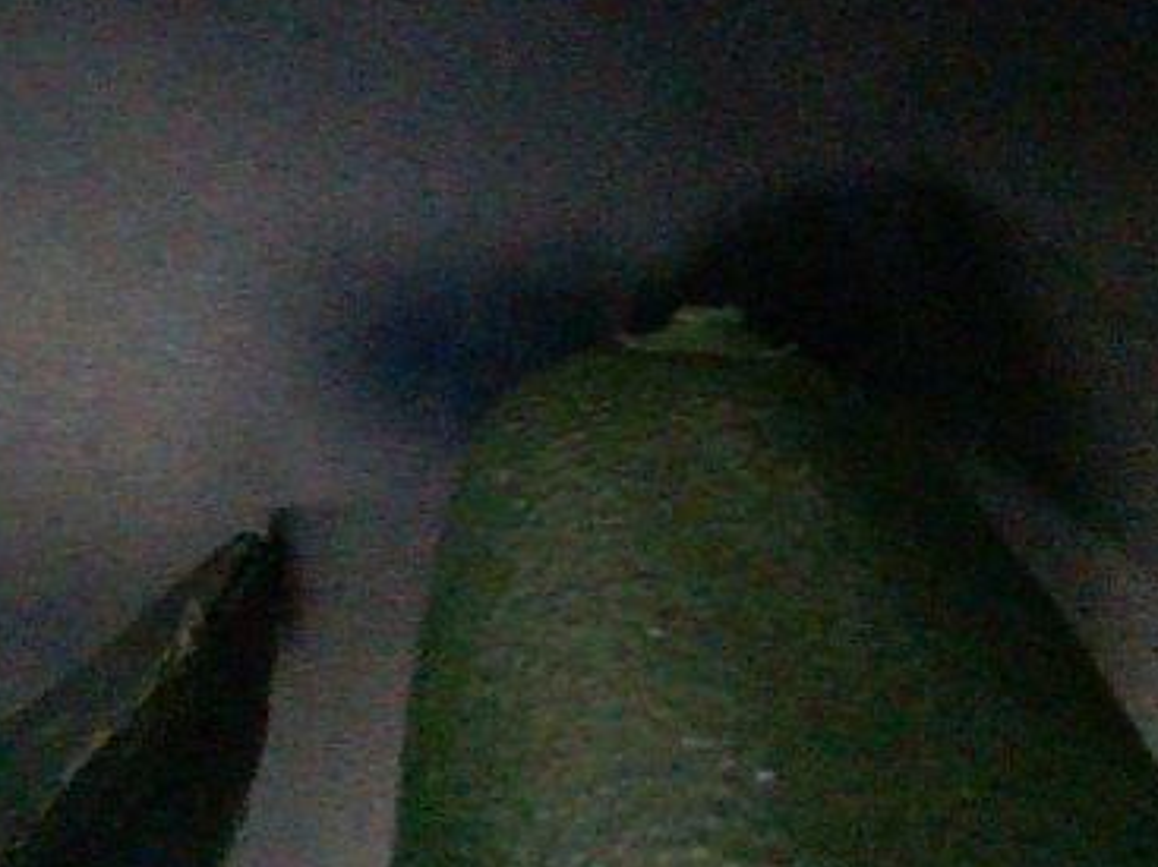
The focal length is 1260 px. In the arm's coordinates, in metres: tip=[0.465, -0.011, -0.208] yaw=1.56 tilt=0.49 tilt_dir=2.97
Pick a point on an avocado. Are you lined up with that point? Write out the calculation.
Avocado: at (768, 802)
Going straight down, the gripper lands at: (771, 589)
Error right in the picture ≈ -0.007 m
Error up in the picture ≈ 0.002 m
Picture right, in the arm's axes = (cos(yaw), sin(yaw)) = (cos(1.56), sin(1.56)) = (0.011, 1.000)
Picture up, in the arm's axes = (-sin(yaw), cos(yaw)) = (-1.000, 0.011)
Move = error right × picture right + error up × picture up = -0.007 × (0.011, 1.000) + 0.002 × (-1.000, 0.011) = (-0.002, -0.007) m
Target = tip + move = (0.465, -0.011) + (-0.002, -0.007) = (0.463, -0.018) m
Length of the move = √((-0.002)² + (-0.007)²) = 0.007 m
Lined up (within 0.02 m)? 0.007 < 0.02, so yes
